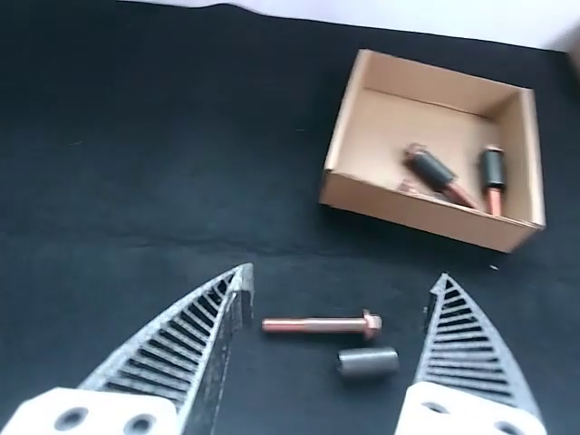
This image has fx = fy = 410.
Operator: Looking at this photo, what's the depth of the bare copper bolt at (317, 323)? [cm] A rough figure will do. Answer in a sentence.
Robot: From where the picture was taken, the bare copper bolt at (317, 323) is about 26 centimeters away.
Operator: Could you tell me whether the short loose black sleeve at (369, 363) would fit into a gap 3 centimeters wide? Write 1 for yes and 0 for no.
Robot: 1
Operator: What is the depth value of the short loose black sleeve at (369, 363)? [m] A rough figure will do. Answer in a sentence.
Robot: The short loose black sleeve at (369, 363) appears at a camera distance of 0.24 meters.
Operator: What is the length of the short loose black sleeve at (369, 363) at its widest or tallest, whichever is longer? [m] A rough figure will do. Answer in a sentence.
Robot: The actual length of the short loose black sleeve at (369, 363) is close to 0.03 meters.
